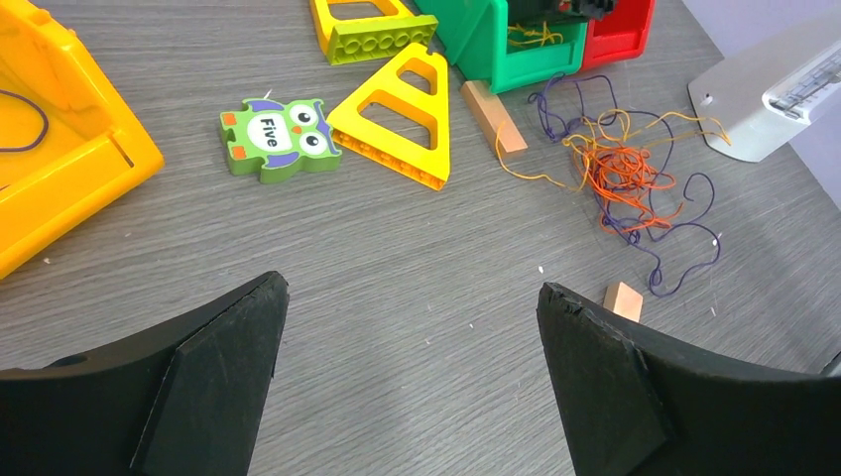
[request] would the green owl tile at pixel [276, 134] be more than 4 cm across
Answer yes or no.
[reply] yes
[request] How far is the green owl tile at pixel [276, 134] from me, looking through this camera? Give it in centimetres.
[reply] about 27.3 cm
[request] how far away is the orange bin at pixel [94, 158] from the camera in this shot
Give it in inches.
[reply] about 8.0 in
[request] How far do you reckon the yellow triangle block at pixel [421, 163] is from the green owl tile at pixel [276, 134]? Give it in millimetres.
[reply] about 101 mm
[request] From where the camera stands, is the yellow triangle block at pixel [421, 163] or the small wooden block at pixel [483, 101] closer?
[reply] the yellow triangle block
